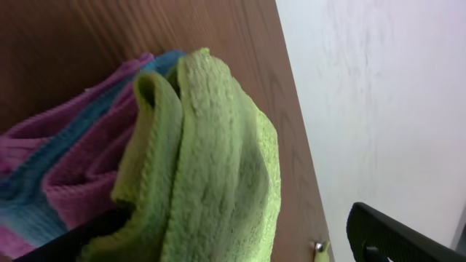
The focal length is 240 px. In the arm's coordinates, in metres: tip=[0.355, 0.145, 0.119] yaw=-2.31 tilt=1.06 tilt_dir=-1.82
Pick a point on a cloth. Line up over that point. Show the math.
Cloth: pixel (31, 133)
Where the gripper would land: (77, 174)
Gap right in the image ≈ -0.029 m
Gap up in the image ≈ 0.030 m
Image right, in the arm's axes = (cos(yaw), sin(yaw)) = (cos(-2.31), sin(-2.31)) = (-0.674, -0.739)
Image up, in the arm's axes = (-sin(yaw), cos(yaw)) = (0.739, -0.674)
Move = gap right × image right + gap up × image up = -0.029 × (-0.674, -0.739) + 0.030 × (0.739, -0.674) = (0.042, 0.001) m
New position = tip + move = (0.355, 0.145) + (0.042, 0.001) = (0.397, 0.146) m
Distance to move = √(0.042² + 0.001²) = 0.042 m
Lined up already (within 0.02 m)? 0.042 ≥ 0.02, so no
